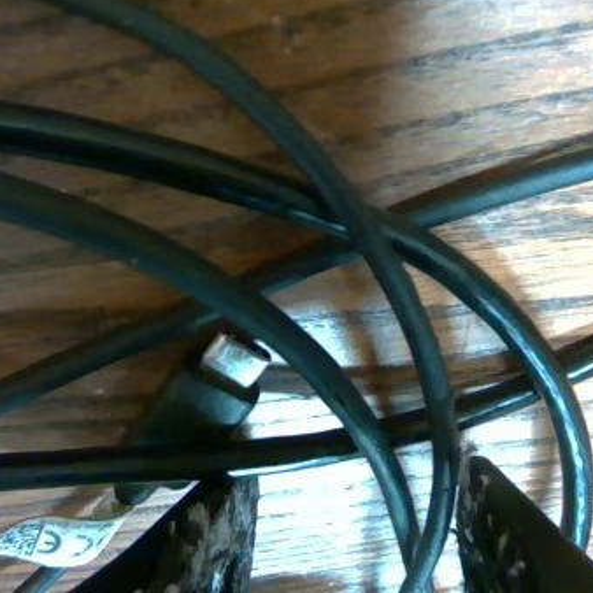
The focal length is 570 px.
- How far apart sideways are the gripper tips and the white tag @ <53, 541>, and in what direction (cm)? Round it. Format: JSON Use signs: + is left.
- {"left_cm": 5}
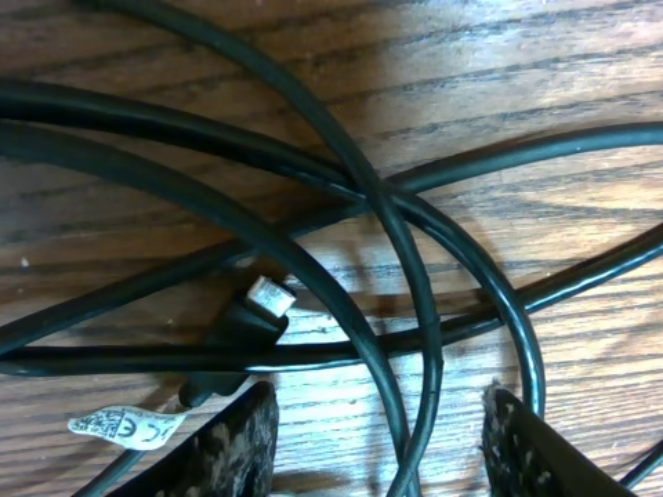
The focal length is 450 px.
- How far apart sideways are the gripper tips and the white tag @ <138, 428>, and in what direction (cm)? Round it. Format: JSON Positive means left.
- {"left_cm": 5}
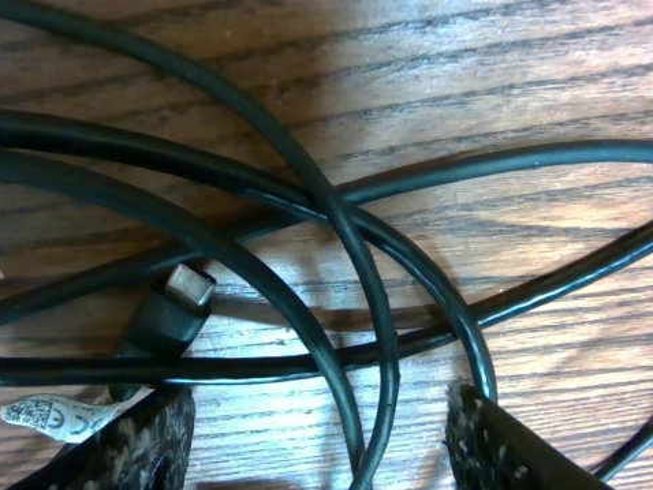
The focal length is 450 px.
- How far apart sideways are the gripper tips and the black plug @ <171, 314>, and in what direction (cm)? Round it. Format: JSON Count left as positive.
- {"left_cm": 3}
